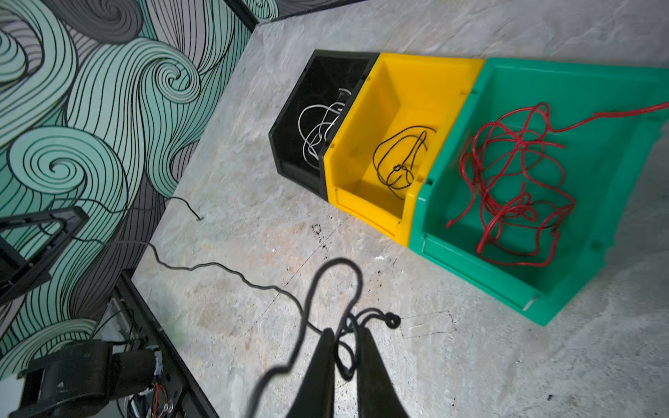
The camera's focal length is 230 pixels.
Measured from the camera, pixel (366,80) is 28 centimetres away.
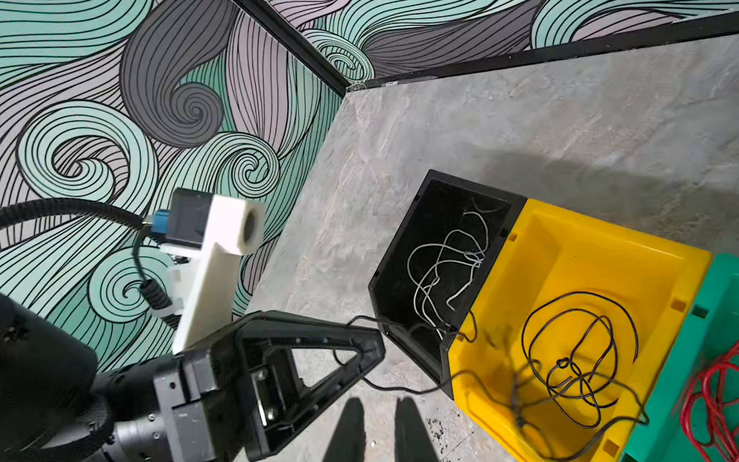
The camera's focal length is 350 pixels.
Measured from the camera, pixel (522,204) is 29 centimetres away.
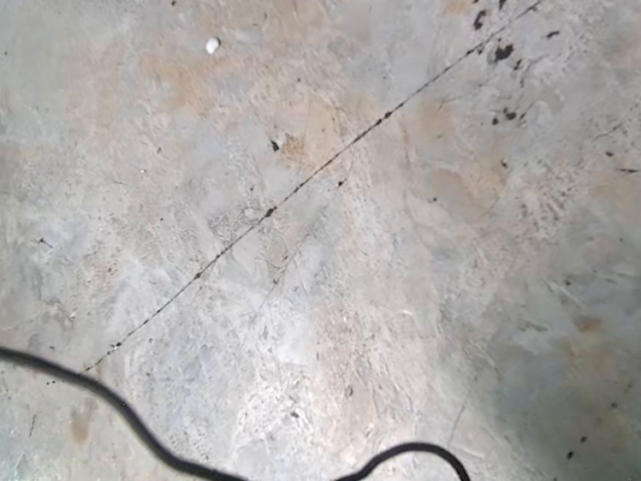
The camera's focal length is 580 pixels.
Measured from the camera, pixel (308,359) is 17 centimetres away.
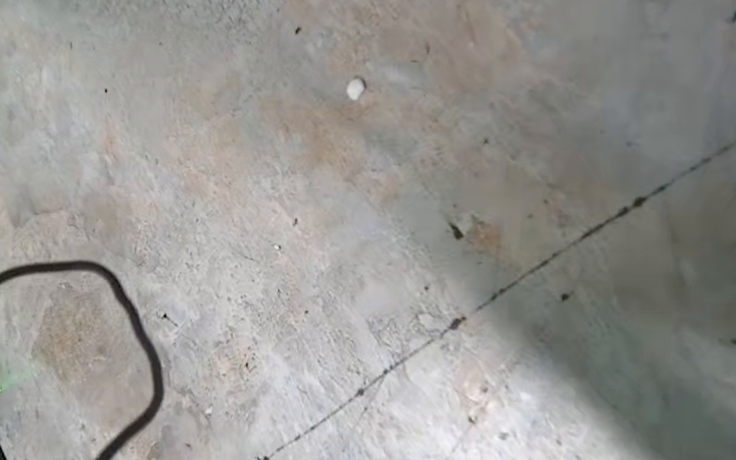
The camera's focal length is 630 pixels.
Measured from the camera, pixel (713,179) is 12 centimetres away.
